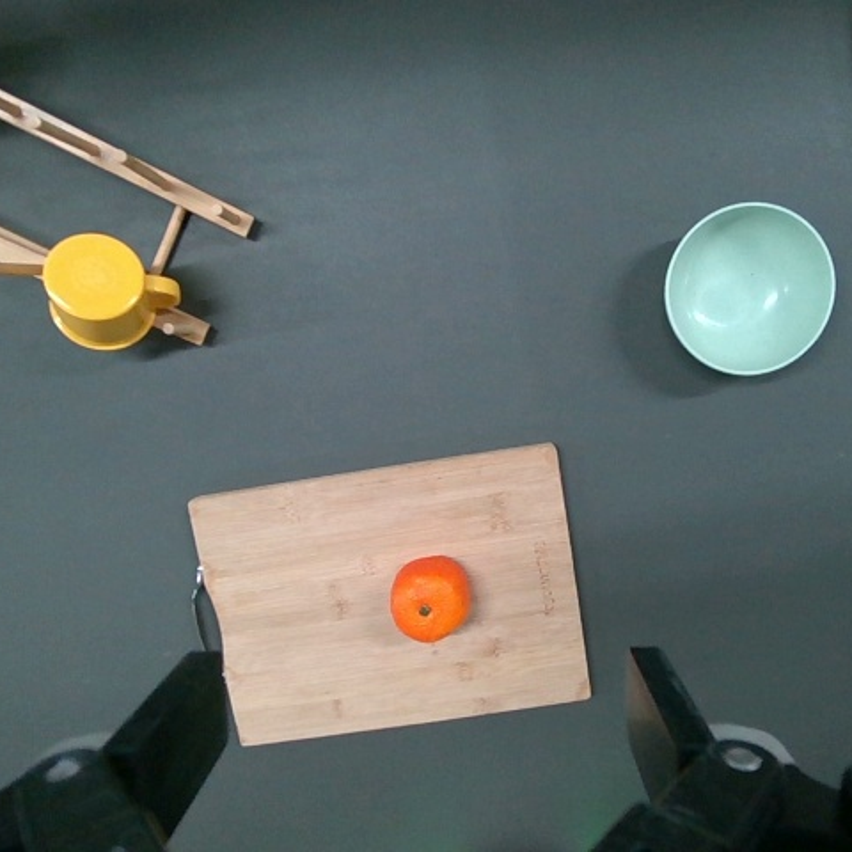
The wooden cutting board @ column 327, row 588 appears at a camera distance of 62.1cm.
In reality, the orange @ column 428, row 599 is 6.6cm wide.
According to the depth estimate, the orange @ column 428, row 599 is 56.2cm from the camera.
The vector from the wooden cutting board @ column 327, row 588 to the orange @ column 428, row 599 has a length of 11.2cm.
